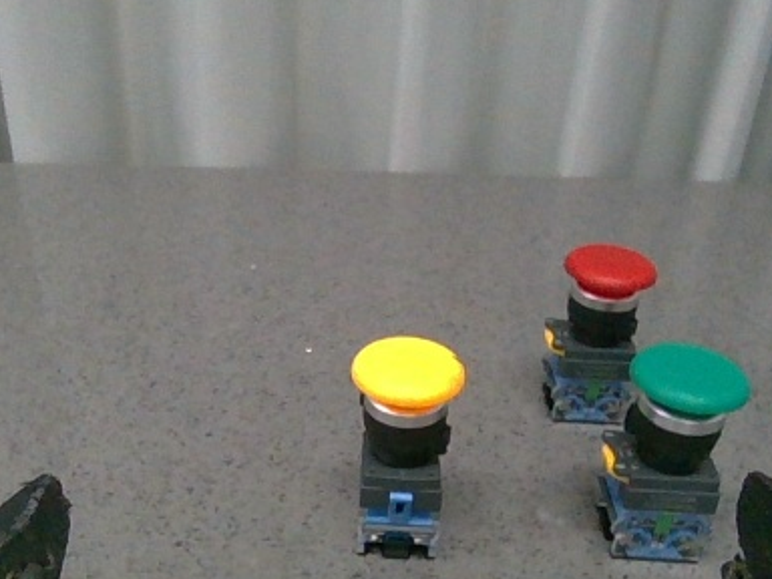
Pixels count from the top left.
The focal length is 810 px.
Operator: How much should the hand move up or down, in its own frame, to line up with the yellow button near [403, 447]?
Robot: down by 11 cm
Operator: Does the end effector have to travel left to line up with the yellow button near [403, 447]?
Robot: no
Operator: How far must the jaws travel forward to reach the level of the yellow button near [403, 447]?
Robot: 14 cm
